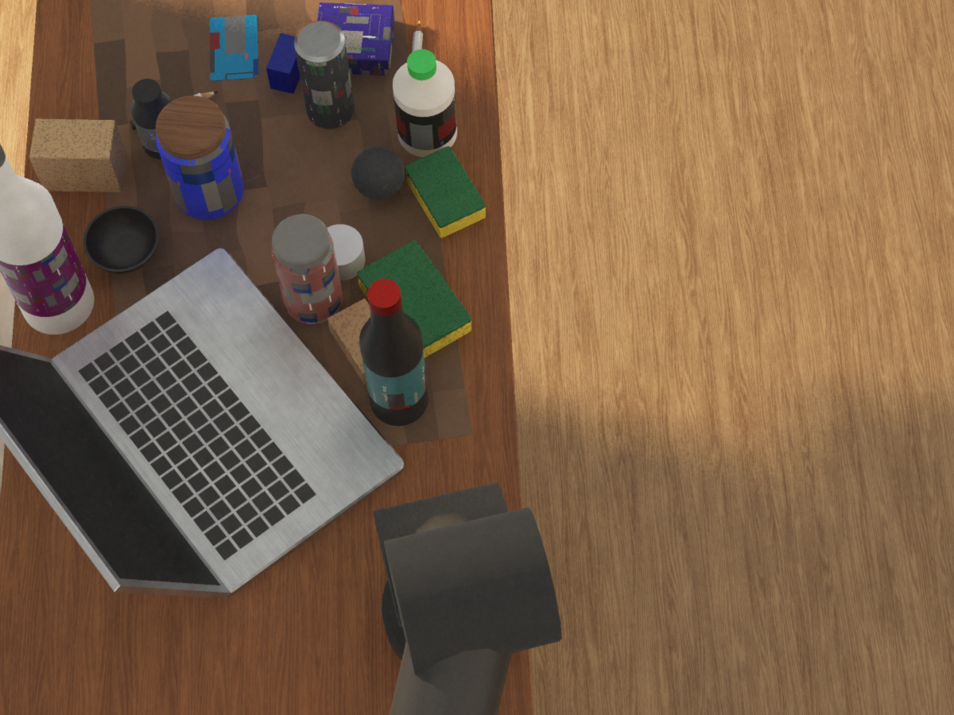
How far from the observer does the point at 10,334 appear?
9.338 ft

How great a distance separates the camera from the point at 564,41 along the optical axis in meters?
3.114

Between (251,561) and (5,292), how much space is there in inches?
45.35

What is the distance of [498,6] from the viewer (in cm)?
314.8

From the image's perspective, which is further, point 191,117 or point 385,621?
point 191,117

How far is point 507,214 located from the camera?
297.1 centimetres

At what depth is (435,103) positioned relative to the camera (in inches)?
77.10

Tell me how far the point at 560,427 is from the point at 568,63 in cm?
65.6

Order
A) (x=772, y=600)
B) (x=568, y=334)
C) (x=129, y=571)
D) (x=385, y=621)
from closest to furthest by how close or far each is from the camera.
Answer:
(x=129, y=571) → (x=385, y=621) → (x=772, y=600) → (x=568, y=334)

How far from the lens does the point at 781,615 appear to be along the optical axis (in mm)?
2672

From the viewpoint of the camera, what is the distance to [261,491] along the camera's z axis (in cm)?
186.3

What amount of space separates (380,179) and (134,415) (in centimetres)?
35.6

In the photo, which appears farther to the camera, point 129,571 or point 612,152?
point 612,152

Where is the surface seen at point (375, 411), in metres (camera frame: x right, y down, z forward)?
(-0.102, 0.055, 1.897)

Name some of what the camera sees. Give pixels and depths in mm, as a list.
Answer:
- sponge (445, 191): 1991 mm
- jar (307, 268): 1849 mm

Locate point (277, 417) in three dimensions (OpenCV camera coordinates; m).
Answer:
(-0.202, 0.061, 1.897)

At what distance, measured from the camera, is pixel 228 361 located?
1.926m

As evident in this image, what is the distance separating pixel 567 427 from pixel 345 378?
0.924m
